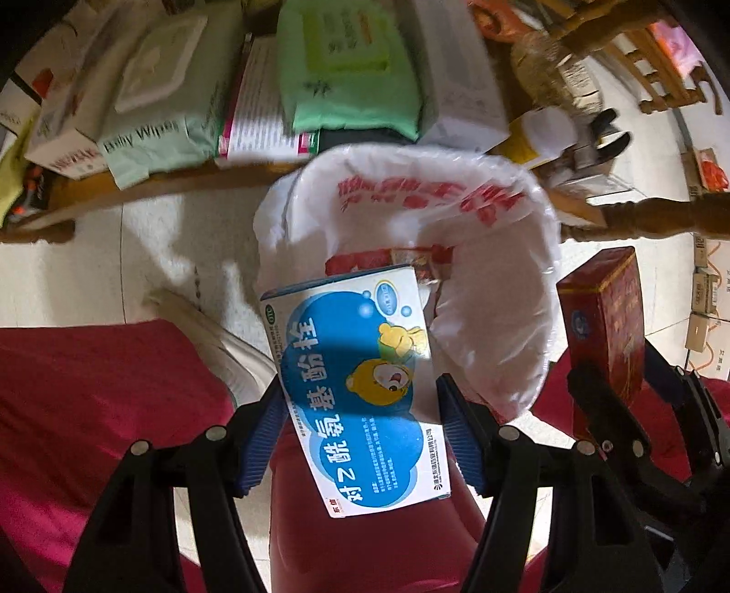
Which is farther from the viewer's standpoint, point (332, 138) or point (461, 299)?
point (461, 299)

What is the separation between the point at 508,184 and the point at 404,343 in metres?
0.19

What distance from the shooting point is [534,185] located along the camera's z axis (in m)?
0.19

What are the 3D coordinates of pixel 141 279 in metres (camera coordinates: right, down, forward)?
(-0.357, -0.044, 0.346)

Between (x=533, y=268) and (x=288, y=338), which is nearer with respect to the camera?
(x=288, y=338)

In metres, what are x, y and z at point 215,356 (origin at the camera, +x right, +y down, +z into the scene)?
(-0.194, 0.065, 0.327)

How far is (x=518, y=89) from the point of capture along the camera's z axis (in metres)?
0.23

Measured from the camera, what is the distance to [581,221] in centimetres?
28.3

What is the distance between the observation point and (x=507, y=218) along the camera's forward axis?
235 mm

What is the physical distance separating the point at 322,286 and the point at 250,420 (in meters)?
0.05

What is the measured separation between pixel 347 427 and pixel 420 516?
226 millimetres

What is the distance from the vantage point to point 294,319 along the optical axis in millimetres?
101

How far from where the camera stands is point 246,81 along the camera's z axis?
168 mm

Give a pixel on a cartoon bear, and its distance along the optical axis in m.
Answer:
[361, 388], 0.102 m

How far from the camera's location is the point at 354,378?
0.333ft

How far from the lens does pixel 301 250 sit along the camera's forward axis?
17.3cm

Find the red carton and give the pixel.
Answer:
(607, 319)

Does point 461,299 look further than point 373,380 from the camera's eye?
Yes

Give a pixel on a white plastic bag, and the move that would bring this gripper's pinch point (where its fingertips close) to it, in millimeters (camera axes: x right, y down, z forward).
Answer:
(502,256), offset (142, -86, 126)

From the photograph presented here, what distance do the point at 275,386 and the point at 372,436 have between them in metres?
0.04
